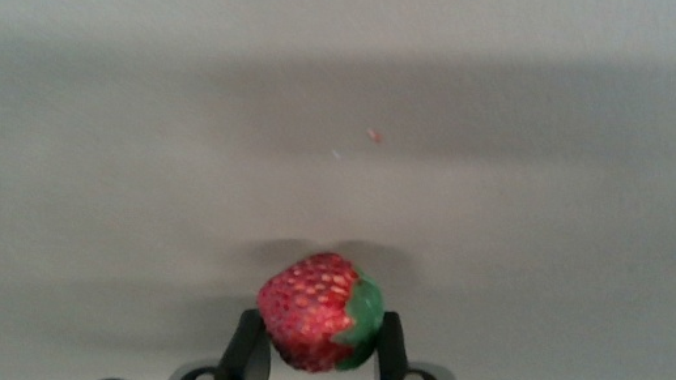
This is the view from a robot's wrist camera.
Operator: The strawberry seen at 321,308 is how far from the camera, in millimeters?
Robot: The camera is separated from the strawberry seen at 321,308 by 136 millimeters.
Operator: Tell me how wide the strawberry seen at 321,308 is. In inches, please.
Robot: Edge to edge, the strawberry seen at 321,308 spans 1.3 inches.
